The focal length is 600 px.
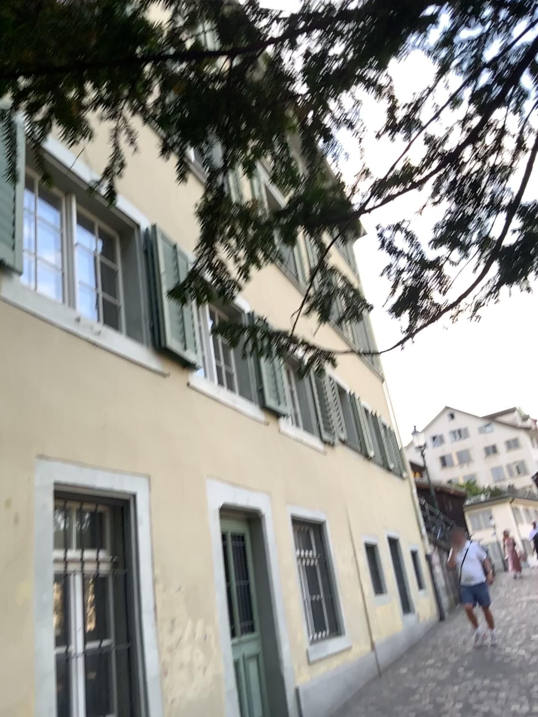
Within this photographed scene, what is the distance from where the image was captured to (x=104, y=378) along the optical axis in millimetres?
4277

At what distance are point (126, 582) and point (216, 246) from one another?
3483 millimetres

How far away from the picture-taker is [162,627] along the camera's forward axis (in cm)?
416

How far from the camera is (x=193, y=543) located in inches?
188

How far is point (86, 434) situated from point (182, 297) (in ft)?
9.71

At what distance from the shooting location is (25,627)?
3.05 m

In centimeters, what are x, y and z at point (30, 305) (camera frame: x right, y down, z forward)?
(-149, -32, 373)

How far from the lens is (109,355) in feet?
14.5

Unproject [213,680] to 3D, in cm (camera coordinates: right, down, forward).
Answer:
(-43, 244, 452)

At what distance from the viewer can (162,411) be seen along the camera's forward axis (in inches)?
195

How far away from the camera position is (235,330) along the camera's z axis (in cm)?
172

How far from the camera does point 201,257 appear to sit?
3.94ft

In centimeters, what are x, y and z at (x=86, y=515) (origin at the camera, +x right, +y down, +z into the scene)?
(-120, 104, 393)

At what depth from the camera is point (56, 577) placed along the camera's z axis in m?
3.63
